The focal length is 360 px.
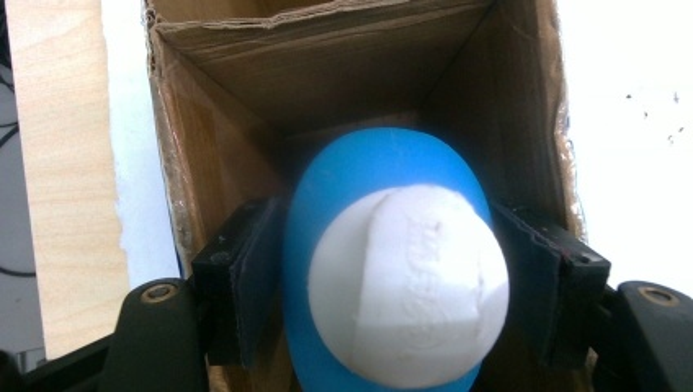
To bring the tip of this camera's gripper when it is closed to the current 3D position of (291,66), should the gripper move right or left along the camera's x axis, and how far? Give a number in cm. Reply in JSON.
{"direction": "left", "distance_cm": 2.8}

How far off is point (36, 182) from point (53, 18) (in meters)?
0.13

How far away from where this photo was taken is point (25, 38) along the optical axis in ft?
0.89

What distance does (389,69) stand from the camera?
139 mm

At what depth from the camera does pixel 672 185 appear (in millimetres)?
244

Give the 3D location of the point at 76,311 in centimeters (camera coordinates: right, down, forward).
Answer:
(-20.3, 8.6, 26.3)

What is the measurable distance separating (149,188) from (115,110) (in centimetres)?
6.4

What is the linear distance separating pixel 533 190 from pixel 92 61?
1.043ft

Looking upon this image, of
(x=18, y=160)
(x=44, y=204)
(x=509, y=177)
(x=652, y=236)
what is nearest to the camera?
(x=509, y=177)

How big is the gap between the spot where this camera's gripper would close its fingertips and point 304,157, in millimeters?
129

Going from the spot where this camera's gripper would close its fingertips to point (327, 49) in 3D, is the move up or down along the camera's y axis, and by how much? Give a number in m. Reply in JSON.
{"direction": "up", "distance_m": 0.052}

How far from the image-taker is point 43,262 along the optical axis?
0.875ft

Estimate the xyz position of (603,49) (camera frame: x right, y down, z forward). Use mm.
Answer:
(182, -104, 249)

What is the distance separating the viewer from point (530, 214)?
80mm

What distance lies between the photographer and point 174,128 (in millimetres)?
87

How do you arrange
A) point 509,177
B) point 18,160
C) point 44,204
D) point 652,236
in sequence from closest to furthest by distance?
point 509,177
point 652,236
point 44,204
point 18,160

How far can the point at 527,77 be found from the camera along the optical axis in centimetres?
9.3

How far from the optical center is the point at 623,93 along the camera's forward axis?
24.7 cm

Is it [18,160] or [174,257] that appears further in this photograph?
[18,160]

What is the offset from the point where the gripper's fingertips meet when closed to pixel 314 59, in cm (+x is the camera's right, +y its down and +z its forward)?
(-2.0, -5.1, 0.0)

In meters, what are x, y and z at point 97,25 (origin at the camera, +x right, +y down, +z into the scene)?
(-0.191, -0.131, 0.269)

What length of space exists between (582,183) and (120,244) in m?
0.34

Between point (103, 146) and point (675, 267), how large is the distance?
16.51 inches

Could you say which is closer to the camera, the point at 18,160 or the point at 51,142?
the point at 51,142

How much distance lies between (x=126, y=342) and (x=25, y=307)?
46.01 inches

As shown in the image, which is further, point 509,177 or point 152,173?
point 152,173

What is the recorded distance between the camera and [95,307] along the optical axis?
0.859 feet
